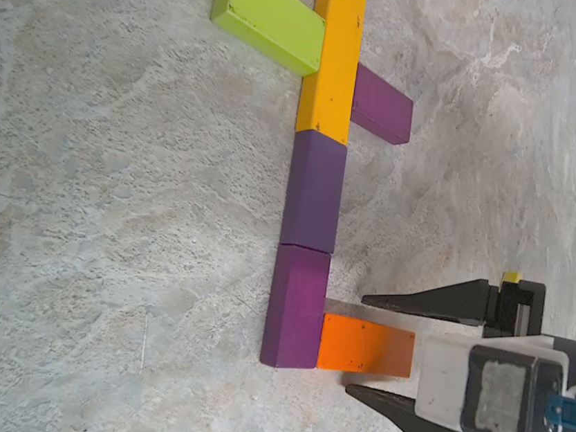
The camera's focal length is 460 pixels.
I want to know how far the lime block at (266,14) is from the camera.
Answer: 23.2 cm
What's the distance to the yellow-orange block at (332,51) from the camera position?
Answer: 26.4 cm
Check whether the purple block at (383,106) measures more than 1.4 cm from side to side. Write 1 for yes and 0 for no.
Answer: 1
